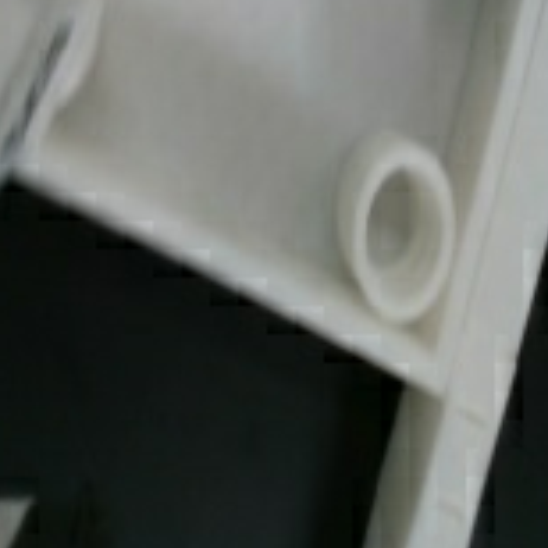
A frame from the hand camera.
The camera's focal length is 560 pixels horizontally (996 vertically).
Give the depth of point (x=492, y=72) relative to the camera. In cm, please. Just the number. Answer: 17.7
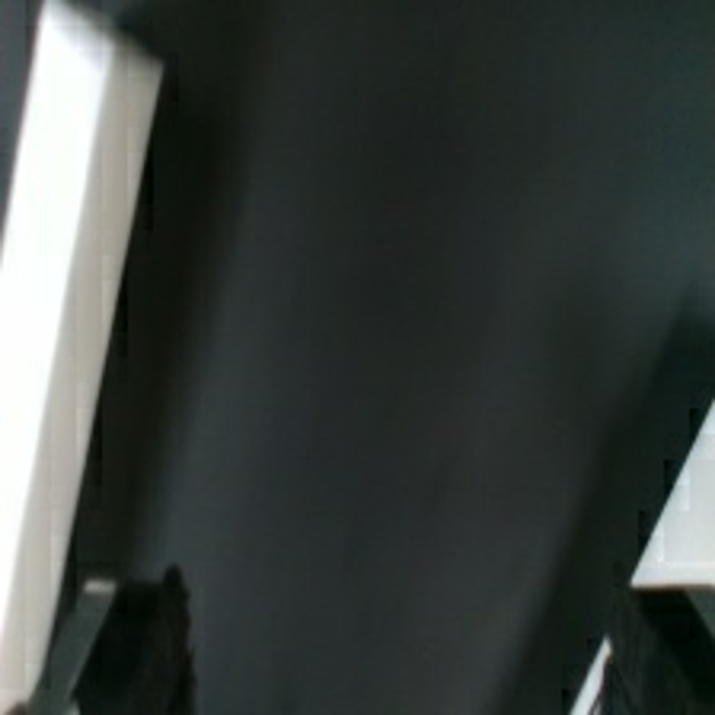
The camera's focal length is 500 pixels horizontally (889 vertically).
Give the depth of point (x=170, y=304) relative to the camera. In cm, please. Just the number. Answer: 17.7
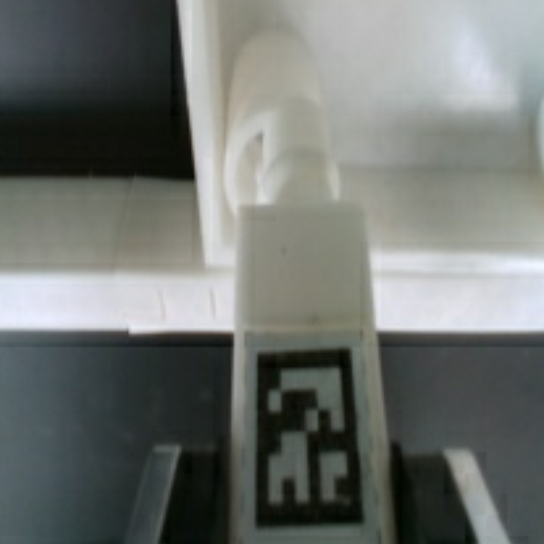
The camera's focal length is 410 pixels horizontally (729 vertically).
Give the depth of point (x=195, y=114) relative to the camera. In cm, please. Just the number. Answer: 12.4
